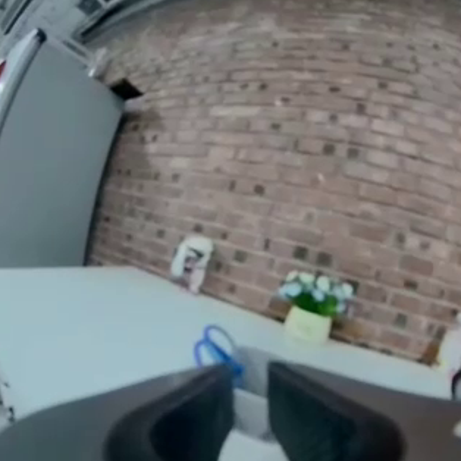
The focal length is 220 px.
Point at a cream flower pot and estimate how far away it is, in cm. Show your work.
Pixel: (306, 325)
Edge pixels: (285, 319), (328, 332)
Size in the image = sqrt((328 - 285)**2 + (332 - 319)**2) = 45 px
Real size ~ 12.1 cm
Distance from the camera = focal length * real size / size in the image = 220 * 12.1 / 45 = 59.2 cm
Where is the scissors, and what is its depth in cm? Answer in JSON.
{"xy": [220, 351], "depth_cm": 24.0}
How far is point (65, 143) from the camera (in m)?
0.678
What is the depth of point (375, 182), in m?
0.600
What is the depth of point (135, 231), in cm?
88.8
